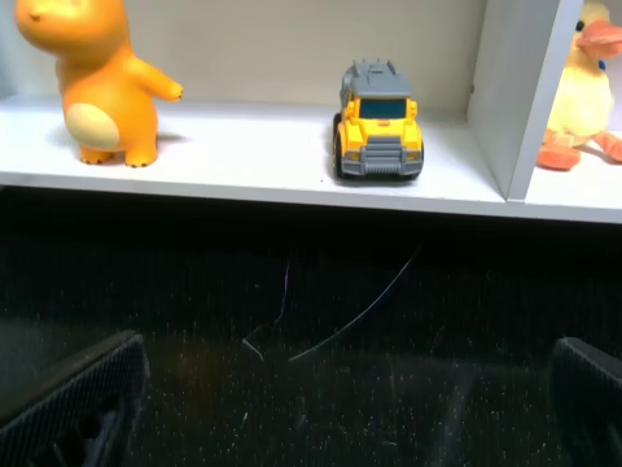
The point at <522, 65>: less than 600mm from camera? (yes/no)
Yes

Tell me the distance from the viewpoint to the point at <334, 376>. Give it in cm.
27.9cm

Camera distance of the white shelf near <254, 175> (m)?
0.321m

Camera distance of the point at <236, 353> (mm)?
297mm

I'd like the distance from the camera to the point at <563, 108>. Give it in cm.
31.2cm

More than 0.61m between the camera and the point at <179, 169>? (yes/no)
No

